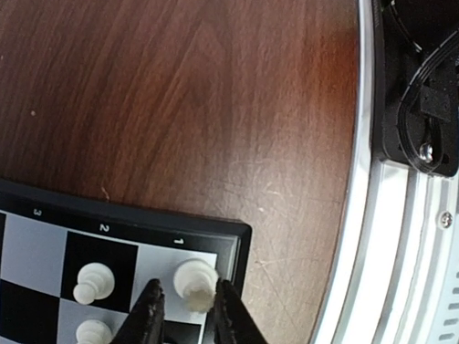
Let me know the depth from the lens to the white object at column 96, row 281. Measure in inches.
4.3 inches.
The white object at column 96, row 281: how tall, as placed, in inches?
1.4 inches.
